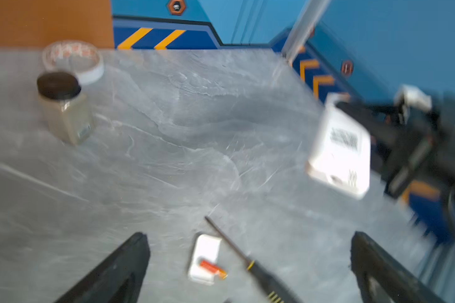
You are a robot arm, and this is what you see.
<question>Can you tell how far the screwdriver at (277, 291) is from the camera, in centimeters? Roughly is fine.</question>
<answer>Depth: 31 cm.</answer>
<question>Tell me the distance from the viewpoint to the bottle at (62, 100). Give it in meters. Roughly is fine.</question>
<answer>It's roughly 0.28 m from the lens.</answer>
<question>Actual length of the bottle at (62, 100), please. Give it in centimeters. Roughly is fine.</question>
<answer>11 cm.</answer>
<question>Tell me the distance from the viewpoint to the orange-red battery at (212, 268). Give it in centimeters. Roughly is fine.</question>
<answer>Roughly 31 cm.</answer>
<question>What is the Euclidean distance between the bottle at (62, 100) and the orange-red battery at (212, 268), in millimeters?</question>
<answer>About 297 mm.</answer>
